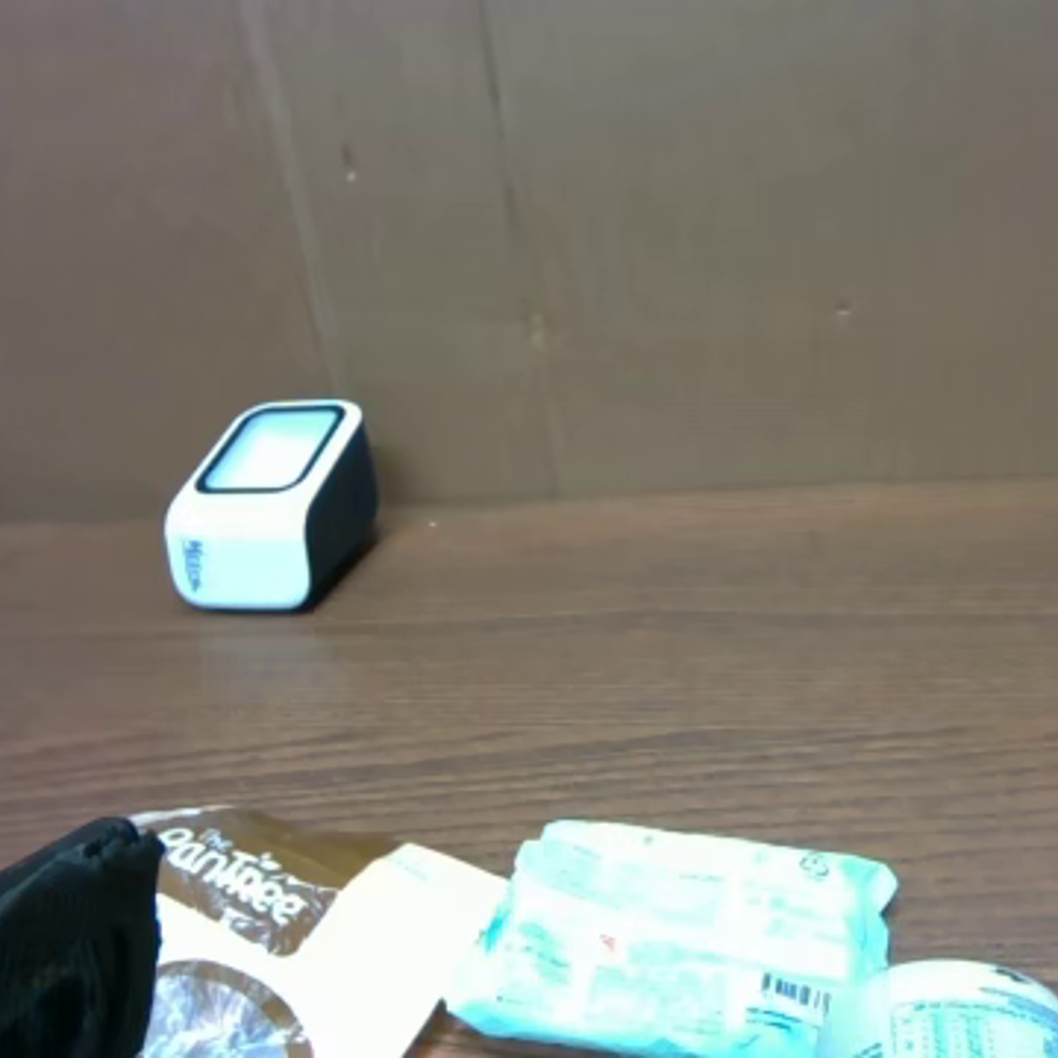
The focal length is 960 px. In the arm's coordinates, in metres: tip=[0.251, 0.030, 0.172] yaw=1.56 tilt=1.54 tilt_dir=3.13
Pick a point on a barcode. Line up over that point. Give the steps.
Barcode: pixel (774, 985)
Going straight down, the gripper lands: below the image
Gap right in the image ~ 0.016 m
Gap up in the image ~ 0.111 m
Image right, in the arm's axes = (cos(yaw), sin(yaw)) = (cos(1.56), sin(1.56)) = (0.011, 1.000)
Image up, in the arm's axes = (-sin(yaw), cos(yaw)) = (-1.000, 0.011)
Move = gap right * image right + gap up * image up = 0.016 * (0.011, 1.000) + 0.111 * (-1.000, 0.011) = (-0.111, 0.017) m
New position = tip + move = (0.251, 0.030) + (-0.111, 0.017) = (0.140, 0.047) m
Length of the move = sqrt((-0.111)**2 + 0.017**2) = 0.112 m
Lined up to begin with (within 0.02 m)? 0.112 >= 0.02, so no
